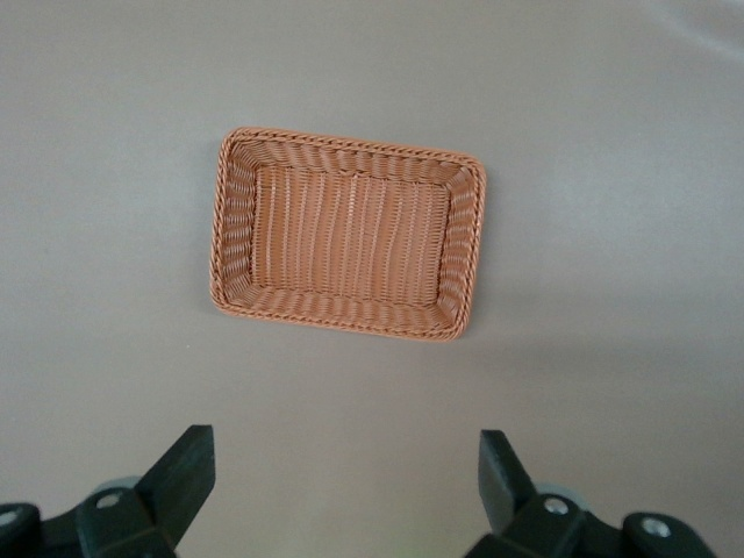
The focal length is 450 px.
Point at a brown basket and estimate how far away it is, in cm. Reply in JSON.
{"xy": [342, 233], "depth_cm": 63.8}
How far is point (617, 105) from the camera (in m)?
0.619
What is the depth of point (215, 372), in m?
0.667
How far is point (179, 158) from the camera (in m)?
0.633
